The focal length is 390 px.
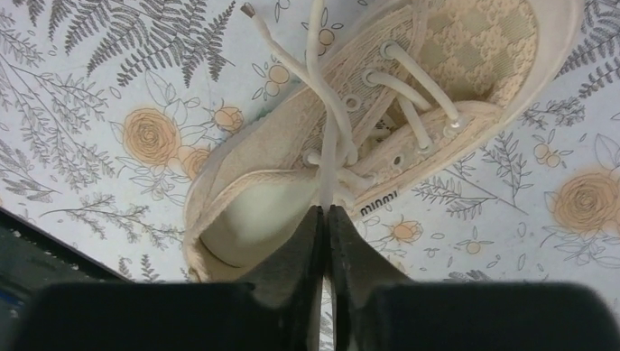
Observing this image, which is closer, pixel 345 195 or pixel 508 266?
pixel 345 195

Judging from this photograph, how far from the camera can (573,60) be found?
0.22 metres

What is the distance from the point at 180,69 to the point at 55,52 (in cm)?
8.4

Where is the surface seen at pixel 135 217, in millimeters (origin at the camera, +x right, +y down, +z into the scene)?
(-126, 30, 290)

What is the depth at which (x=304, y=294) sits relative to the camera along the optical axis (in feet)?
0.24

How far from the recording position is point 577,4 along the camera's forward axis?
166 mm

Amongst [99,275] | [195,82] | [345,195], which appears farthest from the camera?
[99,275]

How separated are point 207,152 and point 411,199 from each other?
14.1 cm

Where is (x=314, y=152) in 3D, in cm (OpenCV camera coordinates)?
(0.2, -1.1, 18.1)

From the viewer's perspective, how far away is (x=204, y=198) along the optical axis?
20.3 centimetres

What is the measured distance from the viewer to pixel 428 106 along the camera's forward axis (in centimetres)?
18.2

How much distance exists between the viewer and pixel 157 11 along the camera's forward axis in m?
0.24

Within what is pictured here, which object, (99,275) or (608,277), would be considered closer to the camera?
(608,277)

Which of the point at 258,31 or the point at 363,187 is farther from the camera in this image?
the point at 258,31

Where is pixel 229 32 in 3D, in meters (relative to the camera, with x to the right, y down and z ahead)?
(-0.049, -0.087, 0.237)

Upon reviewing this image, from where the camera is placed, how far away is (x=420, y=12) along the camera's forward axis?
17.4cm

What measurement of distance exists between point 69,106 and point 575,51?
0.32 m

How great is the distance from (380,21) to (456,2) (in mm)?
36

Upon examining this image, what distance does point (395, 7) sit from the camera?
0.18 metres

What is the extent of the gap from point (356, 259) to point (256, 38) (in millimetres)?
184

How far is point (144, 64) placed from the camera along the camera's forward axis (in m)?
0.25

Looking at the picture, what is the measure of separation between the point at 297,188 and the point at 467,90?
0.10 meters

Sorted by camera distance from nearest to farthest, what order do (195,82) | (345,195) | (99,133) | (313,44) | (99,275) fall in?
(345,195)
(313,44)
(195,82)
(99,133)
(99,275)
